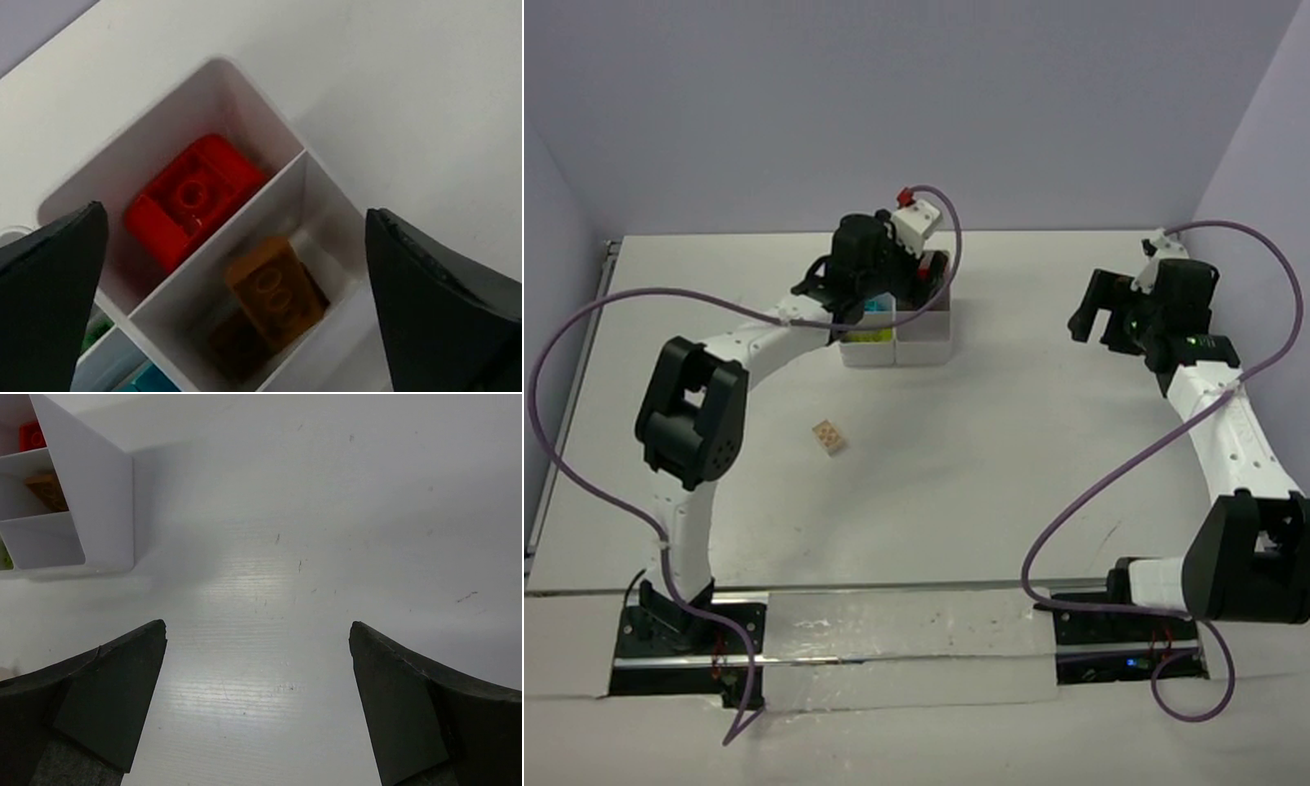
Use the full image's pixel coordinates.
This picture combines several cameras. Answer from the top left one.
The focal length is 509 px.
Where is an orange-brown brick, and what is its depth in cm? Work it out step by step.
Location: (276, 290)
Endpoints: (246, 313), (308, 273)
Size in the image = sqrt((308 - 246)^2 + (313 - 273)^2) = 74 px
Actual size ≈ 3.4 cm
Depth = focal length * actual size / size in the image = 509 * 3.4 / 74 = 23.4 cm
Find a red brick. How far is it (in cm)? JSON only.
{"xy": [195, 199], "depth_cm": 22.9}
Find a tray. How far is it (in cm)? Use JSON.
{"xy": [231, 82], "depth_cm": 20.8}
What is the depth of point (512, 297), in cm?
8.3
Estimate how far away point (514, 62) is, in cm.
33.1
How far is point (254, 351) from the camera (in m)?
0.249
